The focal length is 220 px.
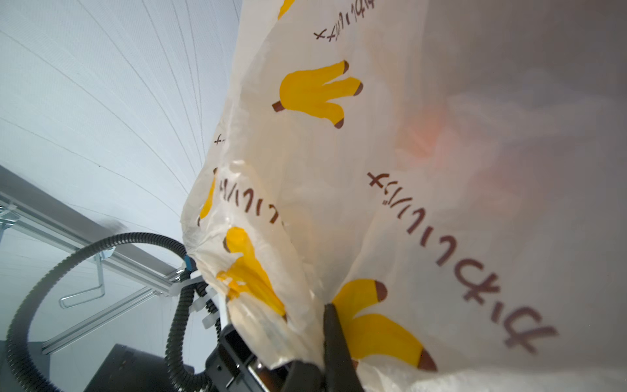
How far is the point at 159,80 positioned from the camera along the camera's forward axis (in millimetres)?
438

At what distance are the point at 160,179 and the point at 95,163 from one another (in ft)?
0.411

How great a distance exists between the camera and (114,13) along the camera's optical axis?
352 mm

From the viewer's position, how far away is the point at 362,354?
83 millimetres

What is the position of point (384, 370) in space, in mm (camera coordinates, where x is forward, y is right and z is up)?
(79, 23, -61)

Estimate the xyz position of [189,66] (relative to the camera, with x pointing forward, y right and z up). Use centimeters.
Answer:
(45.3, -27.4, 23.8)

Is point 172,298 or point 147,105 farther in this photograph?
point 172,298

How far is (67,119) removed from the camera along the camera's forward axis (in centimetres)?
39.6

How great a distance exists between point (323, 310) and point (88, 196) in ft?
2.178

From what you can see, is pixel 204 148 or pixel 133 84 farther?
pixel 204 148

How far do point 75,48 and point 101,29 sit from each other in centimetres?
4.9

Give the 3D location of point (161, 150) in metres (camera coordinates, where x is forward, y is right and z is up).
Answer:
(0.523, -0.383, 0.087)

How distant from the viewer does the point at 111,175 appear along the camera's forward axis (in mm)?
494

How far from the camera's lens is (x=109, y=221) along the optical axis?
0.558 meters

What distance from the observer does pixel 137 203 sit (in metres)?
0.571

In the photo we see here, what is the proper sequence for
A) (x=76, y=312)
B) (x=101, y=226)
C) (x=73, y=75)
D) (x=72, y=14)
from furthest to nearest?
(x=76, y=312) > (x=101, y=226) > (x=73, y=75) > (x=72, y=14)

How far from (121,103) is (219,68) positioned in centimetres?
20.0

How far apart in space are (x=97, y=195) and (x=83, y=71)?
26.5cm

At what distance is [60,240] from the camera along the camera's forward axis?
474 mm

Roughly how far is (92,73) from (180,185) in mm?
291

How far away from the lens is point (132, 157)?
0.496 m

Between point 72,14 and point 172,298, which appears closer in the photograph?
point 72,14

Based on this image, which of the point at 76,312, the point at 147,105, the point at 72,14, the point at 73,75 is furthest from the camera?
the point at 76,312
